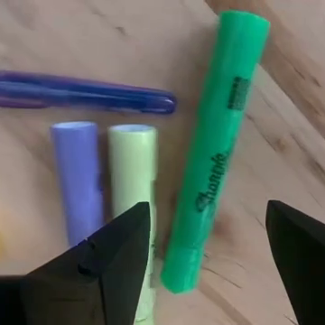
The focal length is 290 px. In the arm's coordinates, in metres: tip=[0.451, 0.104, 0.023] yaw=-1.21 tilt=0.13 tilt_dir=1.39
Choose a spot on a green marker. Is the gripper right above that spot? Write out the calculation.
Green marker: at (212, 154)
Going straight down, the gripper lands at: (212, 200)
Offset right in the picture: about 0.000 m
Offset up in the picture: about 0.019 m
Picture right, in the arm's axes = (cos(yaw), sin(yaw)) = (cos(-1.21), sin(-1.21)) = (0.353, -0.936)
Picture up, in the arm's axes = (-sin(yaw), cos(yaw)) = (0.936, 0.353)
Move = offset right * picture right + offset up * picture up = 0.000 * (0.353, -0.936) + 0.019 * (0.936, 0.353) = (0.018, 0.007) m
Goal = tip + move = (0.451, 0.104) + (0.018, 0.007) = (0.469, 0.111) m
Length of the move = sqrt(0.018^2 + 0.007^2) = 0.019 m
Lined up (within 0.02 m)? 0.019 < 0.02, so yes
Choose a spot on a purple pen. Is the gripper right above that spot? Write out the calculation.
Purple pen: at (61, 92)
Going straight down, the gripper lands at: (212, 200)
Offset right in the picture: about -0.061 m
Offset up in the picture: about 0.042 m
Picture right, in the arm's axes = (cos(yaw), sin(yaw)) = (cos(-1.21), sin(-1.21)) = (0.353, -0.936)
Picture up, in the arm's axes = (-sin(yaw), cos(yaw)) = (0.936, 0.353)
Move = offset right * picture right + offset up * picture up = -0.061 * (0.353, -0.936) + 0.042 * (0.936, 0.353) = (0.018, 0.072) m
Goal = tip + move = (0.451, 0.104) + (0.018, 0.072) = (0.469, 0.176) m
Length of the move = sqrt(0.018^2 + 0.072^2) = 0.074 m
Lined up (within 0.02 m)? 0.074 >= 0.02, so no
